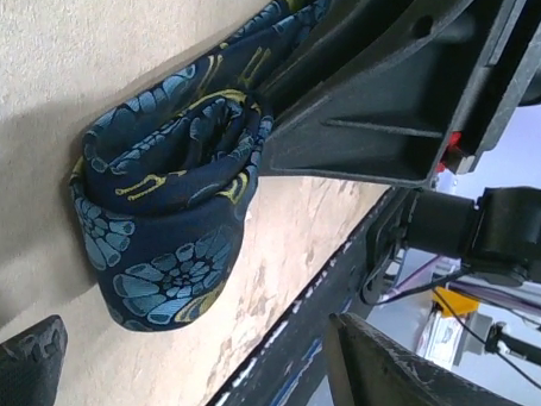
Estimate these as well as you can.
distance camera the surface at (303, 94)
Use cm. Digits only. 21.4
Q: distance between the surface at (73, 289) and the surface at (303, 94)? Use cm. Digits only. 11.8
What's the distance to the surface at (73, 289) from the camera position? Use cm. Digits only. 16.6
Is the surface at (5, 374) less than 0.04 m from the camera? No.
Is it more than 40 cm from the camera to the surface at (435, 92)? No.
